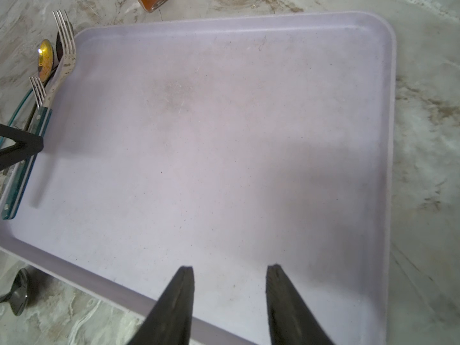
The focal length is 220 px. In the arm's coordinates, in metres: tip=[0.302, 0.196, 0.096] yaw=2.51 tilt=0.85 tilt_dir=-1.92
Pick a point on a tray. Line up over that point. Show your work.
Tray: pixel (214, 159)
Where the gripper would land: (261, 260)
Offset right in the picture: about -0.040 m
Offset up in the picture: about 0.078 m
Picture right, in the arm's axes = (cos(yaw), sin(yaw)) = (cos(2.51), sin(2.51)) = (-0.807, 0.590)
Picture up, in the arm's axes = (-sin(yaw), cos(yaw)) = (-0.590, -0.807)
Move = offset right * picture right + offset up * picture up = -0.040 * (-0.807, 0.590) + 0.078 * (-0.590, -0.807) = (-0.014, -0.087) m
Target = tip + move = (0.302, 0.196) + (-0.014, -0.087) = (0.288, 0.109) m
Distance to move = sqrt((-0.014)^2 + (-0.087)^2) = 0.088 m
Lined up already (within 0.02 m)? 0.088 >= 0.02, so no
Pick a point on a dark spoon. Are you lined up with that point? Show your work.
Dark spoon: pixel (16, 297)
Where the gripper would land: (261, 260)
Offset right in the picture: about -0.238 m
Offset up in the picture: about -0.038 m
Picture right, in the arm's axes = (cos(yaw), sin(yaw)) = (cos(2.51), sin(2.51)) = (-0.807, 0.590)
Picture up, in the arm's axes = (-sin(yaw), cos(yaw)) = (-0.590, -0.807)
Move = offset right * picture right + offset up * picture up = -0.238 * (-0.807, 0.590) + (-0.038) * (-0.590, -0.807) = (0.214, -0.110) m
Target = tip + move = (0.302, 0.196) + (0.214, -0.110) = (0.516, 0.086) m
Distance to move = sqrt(0.214^2 + (-0.110)^2) = 0.241 m
Lined up (within 0.02 m)? 0.241 >= 0.02, so no
